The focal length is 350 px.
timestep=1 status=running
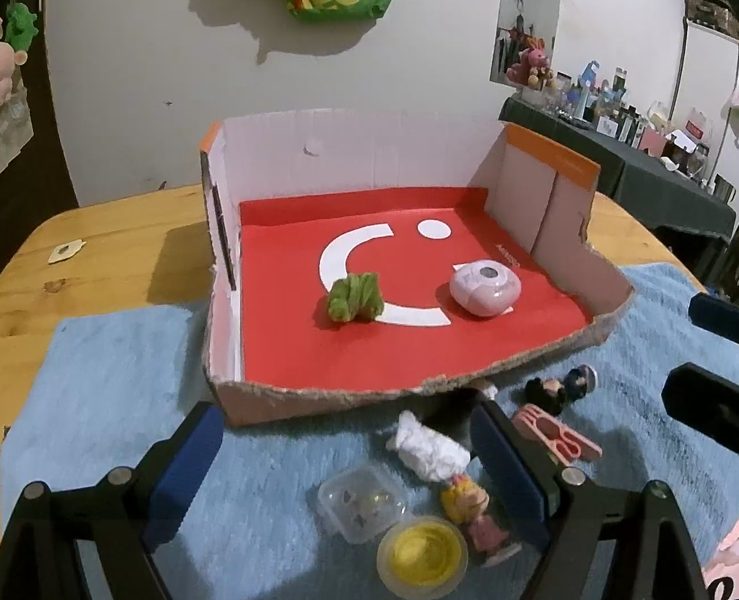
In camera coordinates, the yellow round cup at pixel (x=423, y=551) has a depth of 4.7 inches.
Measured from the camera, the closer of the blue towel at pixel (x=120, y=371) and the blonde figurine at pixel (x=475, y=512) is the blonde figurine.
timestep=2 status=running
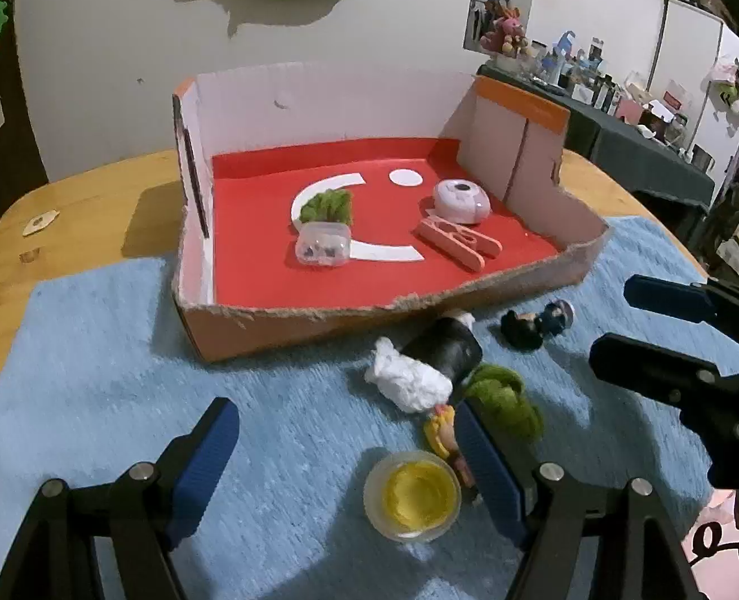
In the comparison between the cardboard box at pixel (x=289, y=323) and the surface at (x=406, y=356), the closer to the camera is the cardboard box at pixel (x=289, y=323).
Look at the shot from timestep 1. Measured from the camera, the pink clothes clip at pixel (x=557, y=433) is 6.5 inches away.
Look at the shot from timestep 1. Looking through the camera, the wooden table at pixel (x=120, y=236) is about 12.1 inches away.
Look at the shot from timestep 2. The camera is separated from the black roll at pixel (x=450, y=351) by 6.5 inches.
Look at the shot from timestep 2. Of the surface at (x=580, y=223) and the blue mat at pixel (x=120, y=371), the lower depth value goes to the blue mat at pixel (x=120, y=371).
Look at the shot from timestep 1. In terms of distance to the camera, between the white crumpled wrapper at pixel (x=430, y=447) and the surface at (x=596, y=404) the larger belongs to the surface at (x=596, y=404).
